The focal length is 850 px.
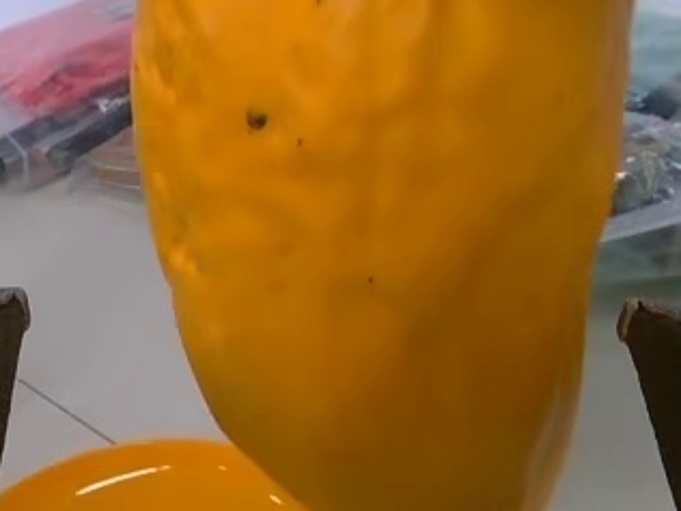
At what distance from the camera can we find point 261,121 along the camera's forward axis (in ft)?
0.241

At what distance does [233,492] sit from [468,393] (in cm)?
30.2

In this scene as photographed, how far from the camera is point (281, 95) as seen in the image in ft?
0.235

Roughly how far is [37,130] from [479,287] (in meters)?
0.627

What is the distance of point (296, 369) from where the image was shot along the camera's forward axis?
3.12 inches

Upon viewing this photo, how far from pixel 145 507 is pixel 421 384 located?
0.315 metres

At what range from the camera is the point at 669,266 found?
0.448 meters

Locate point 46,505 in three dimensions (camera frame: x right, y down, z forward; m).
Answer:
(-0.131, 0.113, 0.364)

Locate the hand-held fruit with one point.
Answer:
(384, 190)

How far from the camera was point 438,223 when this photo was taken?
2.85 inches

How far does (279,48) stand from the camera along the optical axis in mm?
71

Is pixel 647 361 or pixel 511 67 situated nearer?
pixel 511 67

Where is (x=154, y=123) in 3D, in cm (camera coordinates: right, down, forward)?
(-1.8, -1.3, 8.1)

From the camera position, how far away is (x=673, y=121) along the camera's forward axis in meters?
0.460

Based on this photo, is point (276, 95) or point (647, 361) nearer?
point (276, 95)

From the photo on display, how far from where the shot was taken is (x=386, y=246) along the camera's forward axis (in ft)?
0.238

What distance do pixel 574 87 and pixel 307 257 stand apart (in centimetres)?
2.6
